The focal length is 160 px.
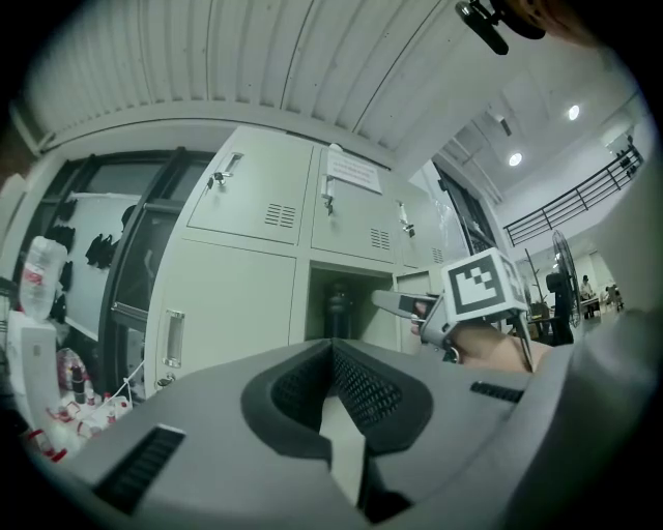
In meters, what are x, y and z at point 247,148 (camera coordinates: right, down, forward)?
(-0.272, -0.372, 0.404)

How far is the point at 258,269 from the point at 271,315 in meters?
0.099

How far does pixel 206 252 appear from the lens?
0.281 metres

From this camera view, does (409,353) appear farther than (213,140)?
No

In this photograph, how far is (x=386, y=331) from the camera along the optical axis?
0.455m

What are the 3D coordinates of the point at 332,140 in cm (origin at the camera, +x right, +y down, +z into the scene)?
(0.6, -118.8, 128.3)

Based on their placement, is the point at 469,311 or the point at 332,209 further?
the point at 332,209

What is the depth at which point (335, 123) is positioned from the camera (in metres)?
1.288

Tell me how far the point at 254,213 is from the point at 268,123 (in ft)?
4.624

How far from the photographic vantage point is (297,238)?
36.9 cm

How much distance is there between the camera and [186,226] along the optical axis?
277 millimetres

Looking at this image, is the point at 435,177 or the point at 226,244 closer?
the point at 226,244

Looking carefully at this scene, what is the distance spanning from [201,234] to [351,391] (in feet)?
1.283

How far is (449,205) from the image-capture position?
6.383ft

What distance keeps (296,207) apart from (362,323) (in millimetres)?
473

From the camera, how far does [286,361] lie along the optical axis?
2.92 inches

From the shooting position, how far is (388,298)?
220 millimetres

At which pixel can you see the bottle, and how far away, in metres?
[338, 311], 0.433 metres
